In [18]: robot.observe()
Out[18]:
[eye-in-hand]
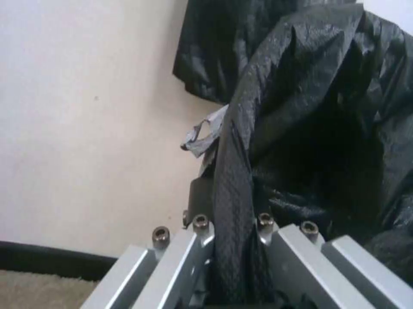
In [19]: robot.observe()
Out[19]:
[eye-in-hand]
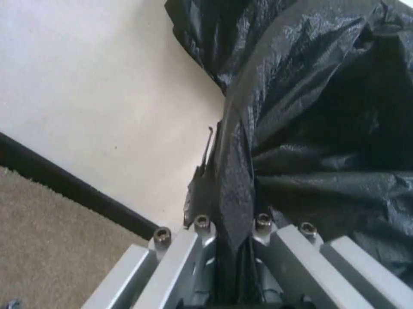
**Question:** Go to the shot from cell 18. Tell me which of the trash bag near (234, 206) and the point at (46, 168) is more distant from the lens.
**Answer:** The point at (46, 168)

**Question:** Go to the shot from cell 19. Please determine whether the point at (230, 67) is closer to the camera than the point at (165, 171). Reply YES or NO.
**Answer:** YES

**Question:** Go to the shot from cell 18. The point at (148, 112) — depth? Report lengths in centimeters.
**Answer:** About 40.2 cm

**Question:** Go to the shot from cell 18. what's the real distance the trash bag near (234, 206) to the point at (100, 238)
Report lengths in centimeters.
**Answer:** About 46.5 cm

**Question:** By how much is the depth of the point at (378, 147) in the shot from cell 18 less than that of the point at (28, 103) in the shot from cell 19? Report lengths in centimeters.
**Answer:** 22.9 cm

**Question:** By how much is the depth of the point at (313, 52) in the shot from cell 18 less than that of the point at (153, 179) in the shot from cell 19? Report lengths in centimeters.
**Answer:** 40.5 cm

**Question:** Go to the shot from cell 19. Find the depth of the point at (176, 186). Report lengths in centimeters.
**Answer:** About 54.9 cm

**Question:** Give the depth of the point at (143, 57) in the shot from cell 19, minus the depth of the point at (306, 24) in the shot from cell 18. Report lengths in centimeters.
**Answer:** 24.9 cm

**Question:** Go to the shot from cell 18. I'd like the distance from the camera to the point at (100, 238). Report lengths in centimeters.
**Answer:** About 47.0 cm

